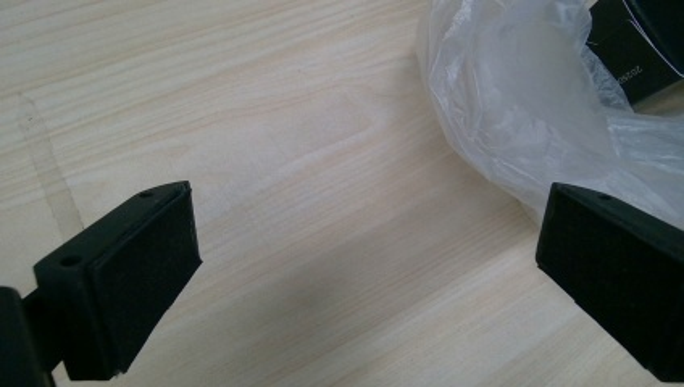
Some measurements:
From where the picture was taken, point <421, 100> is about 18 cm away.
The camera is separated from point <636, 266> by 7 cm.
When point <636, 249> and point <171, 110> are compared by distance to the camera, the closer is point <636, 249>.
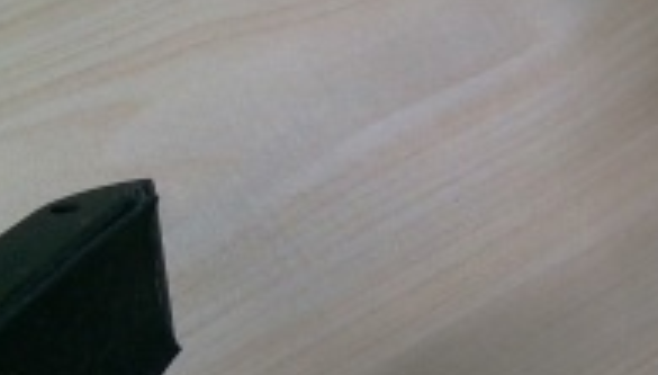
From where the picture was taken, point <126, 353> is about 9 cm away.
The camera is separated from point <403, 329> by 15 cm.
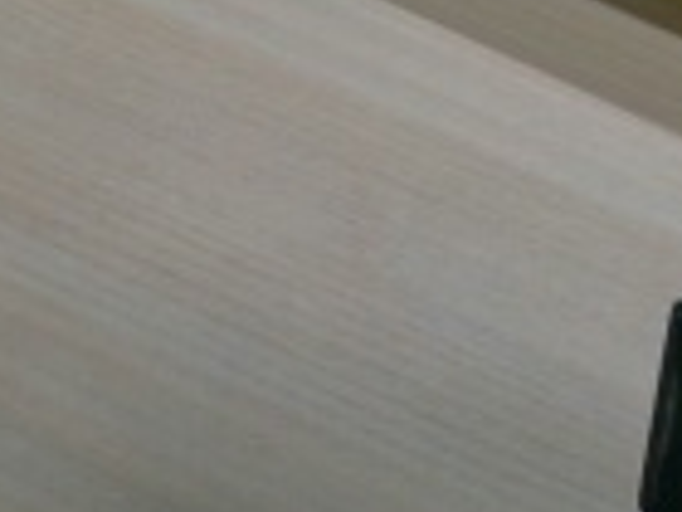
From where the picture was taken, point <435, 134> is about 17 cm away.
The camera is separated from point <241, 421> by 15 cm.
